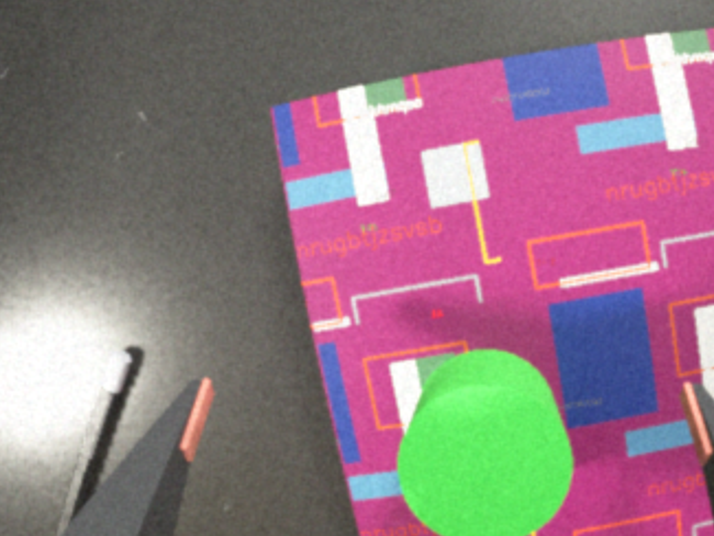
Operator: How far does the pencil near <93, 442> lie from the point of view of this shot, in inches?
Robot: 9.0 in.
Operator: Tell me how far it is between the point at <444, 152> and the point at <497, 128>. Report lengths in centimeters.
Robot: 1.5 cm.
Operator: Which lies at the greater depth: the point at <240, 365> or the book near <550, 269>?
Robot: The point at <240, 365>.
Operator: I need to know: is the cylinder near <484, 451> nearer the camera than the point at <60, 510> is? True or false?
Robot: True.
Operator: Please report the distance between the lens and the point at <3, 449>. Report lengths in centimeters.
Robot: 24.7 cm.
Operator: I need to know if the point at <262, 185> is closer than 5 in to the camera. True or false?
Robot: False.
